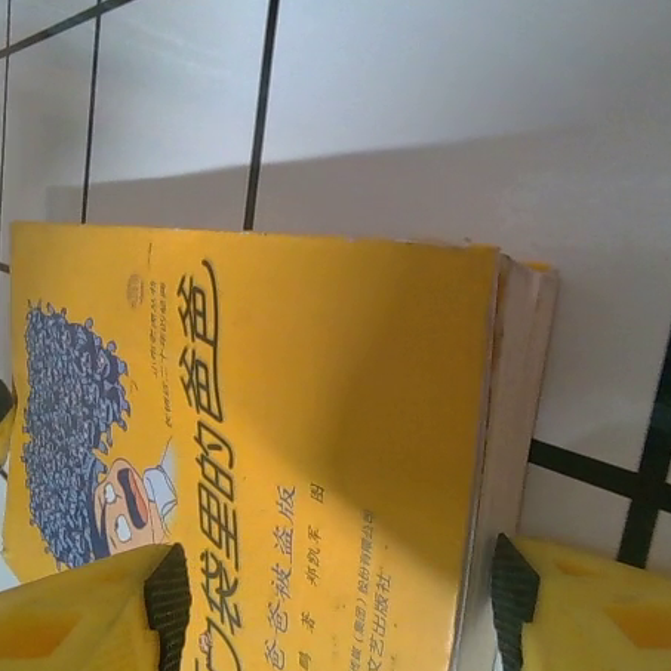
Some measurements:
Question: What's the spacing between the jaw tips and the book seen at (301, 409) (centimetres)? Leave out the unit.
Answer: 3

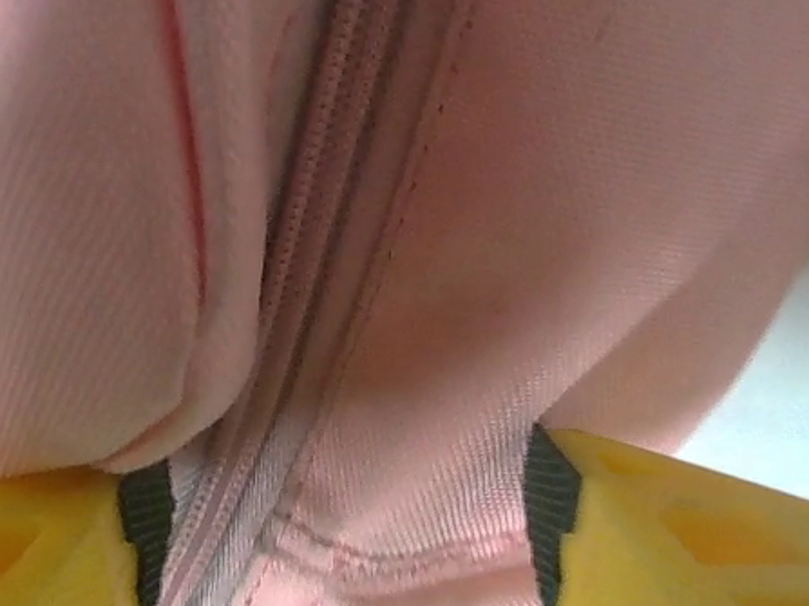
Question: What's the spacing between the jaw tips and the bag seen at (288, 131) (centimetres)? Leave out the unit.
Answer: 5

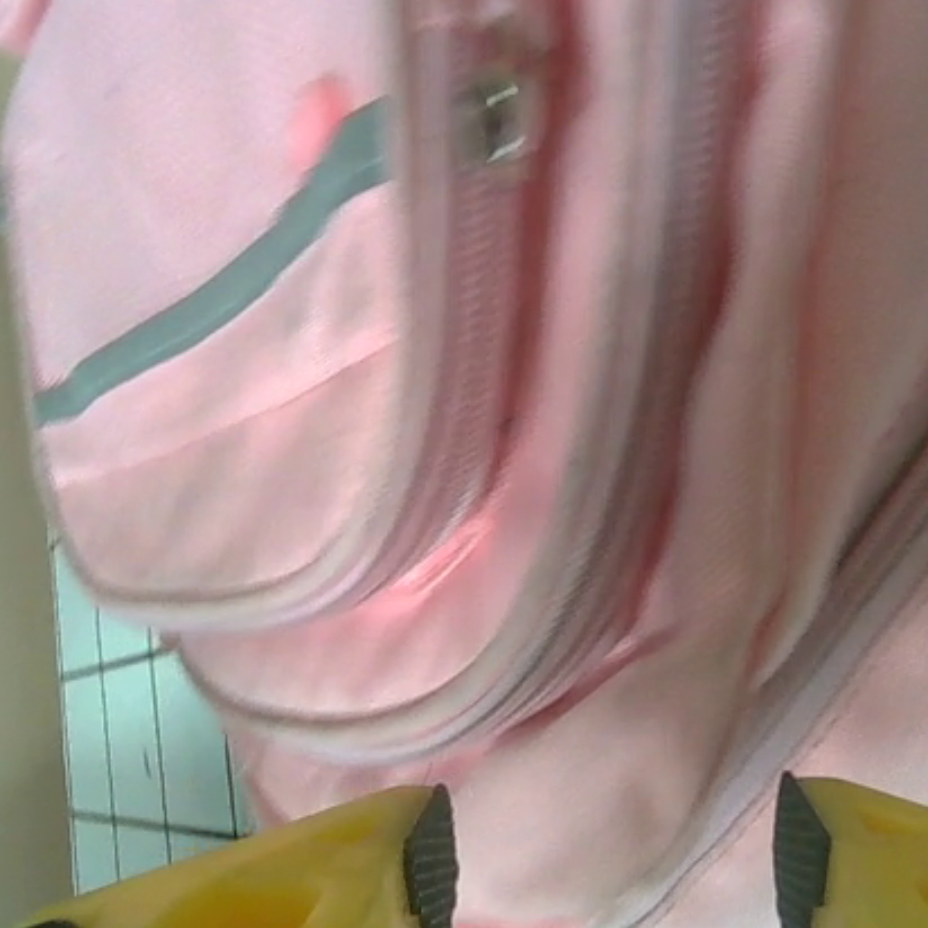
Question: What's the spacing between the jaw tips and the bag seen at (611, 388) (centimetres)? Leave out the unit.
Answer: 5

